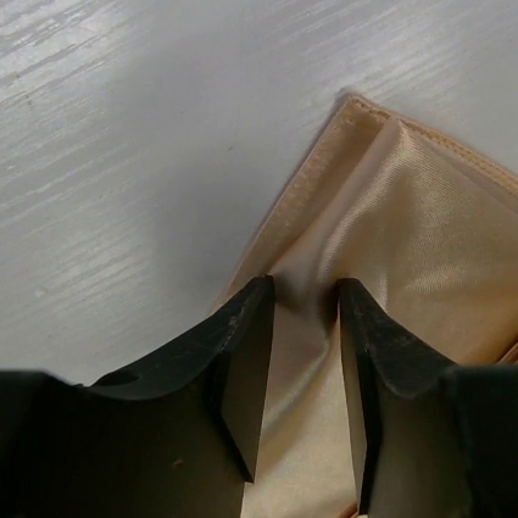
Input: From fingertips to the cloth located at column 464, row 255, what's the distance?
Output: 58 millimeters
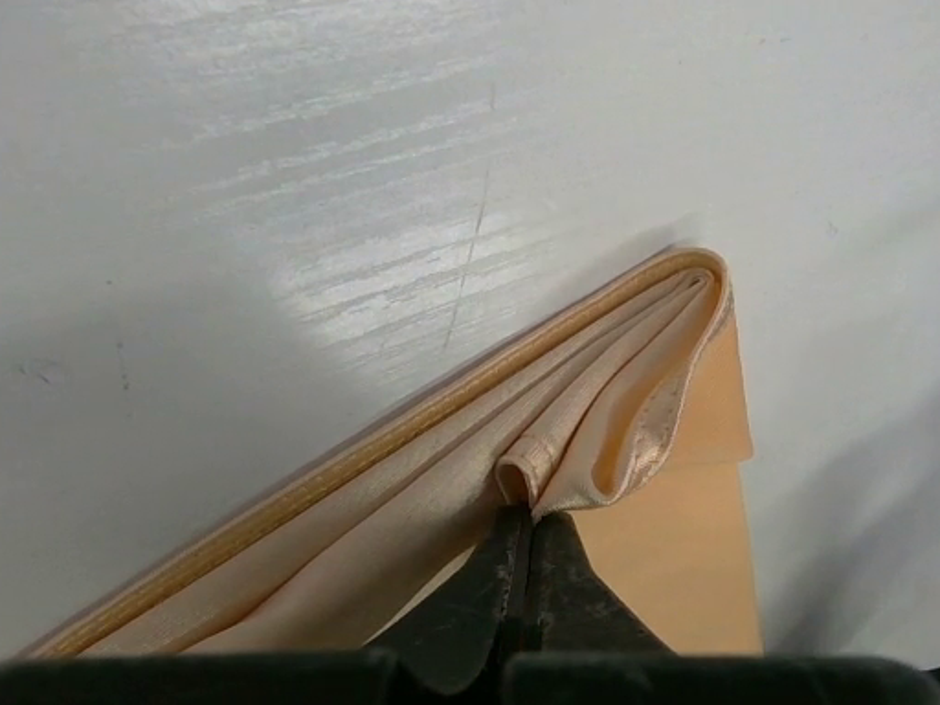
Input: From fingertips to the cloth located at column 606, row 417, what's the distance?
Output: 26 millimeters
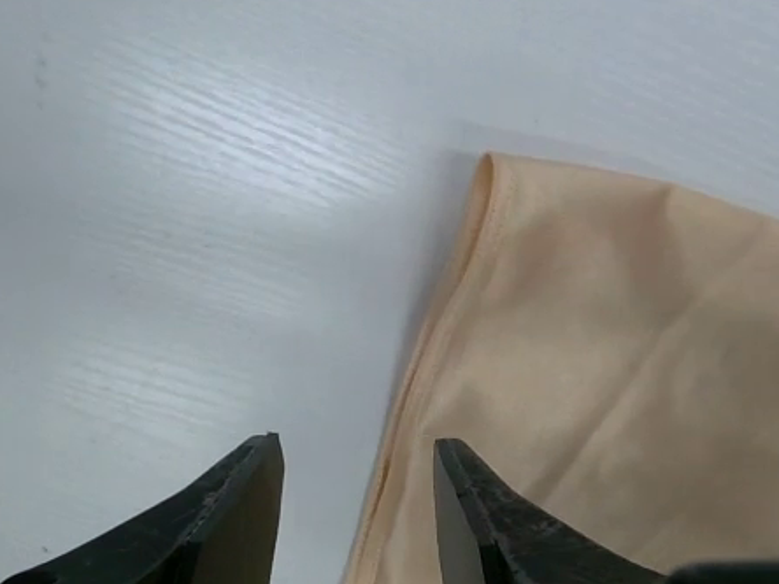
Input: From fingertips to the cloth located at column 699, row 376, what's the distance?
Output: 187 millimeters
